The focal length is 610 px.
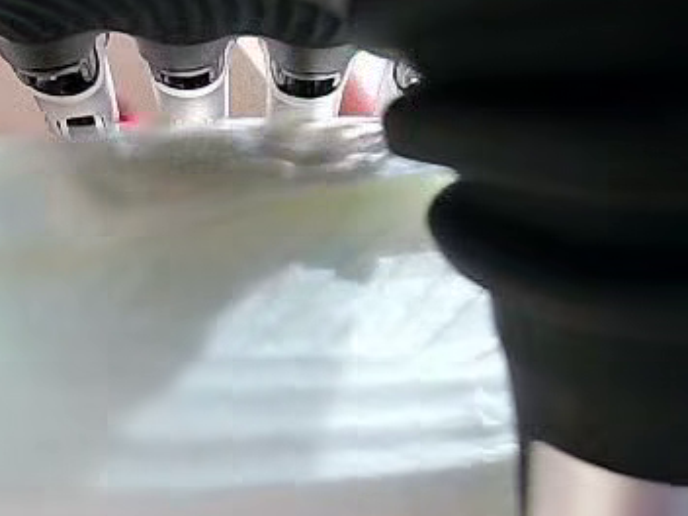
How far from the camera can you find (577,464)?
0.074 metres

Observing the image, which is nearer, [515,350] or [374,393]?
[515,350]

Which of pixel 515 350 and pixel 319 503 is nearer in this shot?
pixel 515 350

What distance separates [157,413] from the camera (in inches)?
4.09

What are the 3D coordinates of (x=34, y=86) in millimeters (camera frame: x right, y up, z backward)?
(-59, 32, -116)

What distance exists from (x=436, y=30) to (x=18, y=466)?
92mm

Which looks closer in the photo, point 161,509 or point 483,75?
point 483,75

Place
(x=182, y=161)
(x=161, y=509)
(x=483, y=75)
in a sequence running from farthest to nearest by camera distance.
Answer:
(x=182, y=161), (x=161, y=509), (x=483, y=75)

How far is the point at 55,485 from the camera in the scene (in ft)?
0.318

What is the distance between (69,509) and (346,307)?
63mm

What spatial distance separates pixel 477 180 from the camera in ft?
0.214

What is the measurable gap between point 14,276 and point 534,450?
93 millimetres

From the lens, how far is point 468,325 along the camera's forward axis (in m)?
0.116

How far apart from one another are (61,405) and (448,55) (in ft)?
0.274

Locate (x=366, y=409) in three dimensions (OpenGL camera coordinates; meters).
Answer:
(0.004, -0.028, -0.112)

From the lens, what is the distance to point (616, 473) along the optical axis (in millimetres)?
69

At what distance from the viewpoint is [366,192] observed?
0.415ft

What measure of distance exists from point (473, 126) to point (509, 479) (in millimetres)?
77

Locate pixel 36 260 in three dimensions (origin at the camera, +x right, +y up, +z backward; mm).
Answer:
(-58, 0, -110)

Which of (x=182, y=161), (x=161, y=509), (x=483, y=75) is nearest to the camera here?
(x=483, y=75)

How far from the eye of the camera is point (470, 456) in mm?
113

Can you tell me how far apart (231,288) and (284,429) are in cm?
2.9

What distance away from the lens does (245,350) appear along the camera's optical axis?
0.110 m
